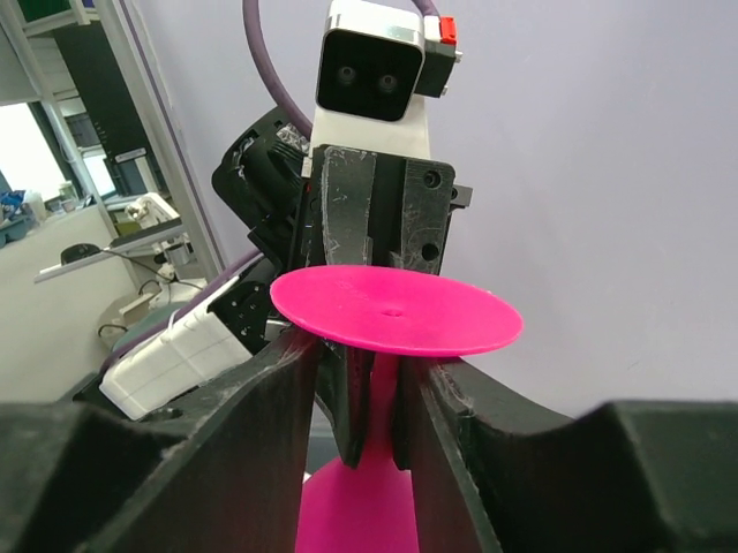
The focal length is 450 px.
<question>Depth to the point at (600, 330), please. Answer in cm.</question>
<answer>61.8 centimetres</answer>
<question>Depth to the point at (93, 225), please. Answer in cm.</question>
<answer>242.7 centimetres</answer>
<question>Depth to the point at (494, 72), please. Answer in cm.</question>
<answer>49.0 centimetres</answer>
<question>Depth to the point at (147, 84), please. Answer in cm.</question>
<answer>56.4 centimetres</answer>
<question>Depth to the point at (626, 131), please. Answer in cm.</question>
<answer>49.1 centimetres</answer>
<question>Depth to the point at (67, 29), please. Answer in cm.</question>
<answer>65.2 centimetres</answer>
